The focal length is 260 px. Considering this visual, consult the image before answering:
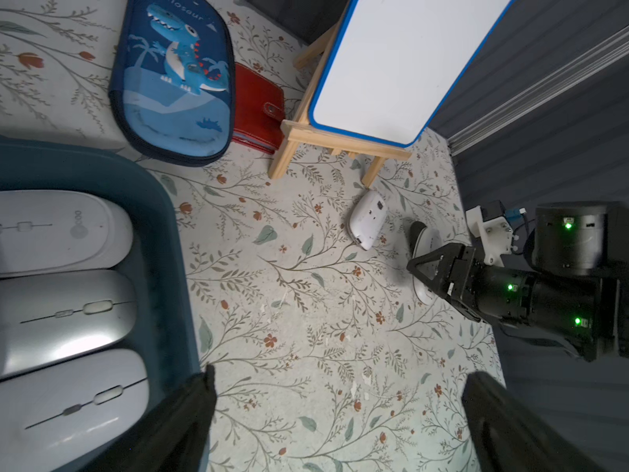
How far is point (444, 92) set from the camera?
36.1cm

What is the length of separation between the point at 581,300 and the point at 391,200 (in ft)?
1.023

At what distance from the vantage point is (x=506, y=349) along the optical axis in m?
0.614

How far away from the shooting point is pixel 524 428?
62 mm

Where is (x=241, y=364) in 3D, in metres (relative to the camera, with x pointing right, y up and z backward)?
(-0.071, -0.120, -0.271)

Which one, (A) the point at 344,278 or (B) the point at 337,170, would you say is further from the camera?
(B) the point at 337,170

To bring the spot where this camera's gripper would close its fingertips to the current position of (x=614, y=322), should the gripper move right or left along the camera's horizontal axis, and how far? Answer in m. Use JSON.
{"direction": "right", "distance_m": 0.248}

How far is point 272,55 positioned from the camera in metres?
0.425

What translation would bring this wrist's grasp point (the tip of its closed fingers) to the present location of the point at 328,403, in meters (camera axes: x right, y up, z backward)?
(0.010, -0.133, -0.214)

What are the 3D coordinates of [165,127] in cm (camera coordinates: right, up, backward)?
(-14.0, 9.7, -26.4)

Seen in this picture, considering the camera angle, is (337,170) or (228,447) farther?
(337,170)

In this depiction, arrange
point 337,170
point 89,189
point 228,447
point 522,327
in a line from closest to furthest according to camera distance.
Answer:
point 89,189 < point 228,447 < point 522,327 < point 337,170

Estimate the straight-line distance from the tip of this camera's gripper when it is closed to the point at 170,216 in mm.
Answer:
179

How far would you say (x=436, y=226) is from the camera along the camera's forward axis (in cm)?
56.4

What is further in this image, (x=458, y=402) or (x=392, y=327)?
(x=458, y=402)

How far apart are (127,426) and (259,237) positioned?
0.188 metres

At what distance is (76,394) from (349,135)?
1.114ft

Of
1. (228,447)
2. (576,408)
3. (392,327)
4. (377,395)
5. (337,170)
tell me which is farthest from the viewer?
(576,408)

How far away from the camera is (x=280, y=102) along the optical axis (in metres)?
0.380

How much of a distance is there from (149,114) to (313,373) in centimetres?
30.3

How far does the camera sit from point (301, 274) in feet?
1.112

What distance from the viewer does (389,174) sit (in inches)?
20.41

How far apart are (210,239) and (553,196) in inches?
28.97

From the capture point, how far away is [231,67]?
1.092 ft

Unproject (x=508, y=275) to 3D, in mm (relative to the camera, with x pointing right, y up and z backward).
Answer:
(217, -42, -278)

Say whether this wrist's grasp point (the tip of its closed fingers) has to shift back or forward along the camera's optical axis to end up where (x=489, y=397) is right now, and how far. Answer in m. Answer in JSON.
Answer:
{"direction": "back", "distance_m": 0.020}

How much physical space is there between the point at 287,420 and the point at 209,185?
0.250 meters
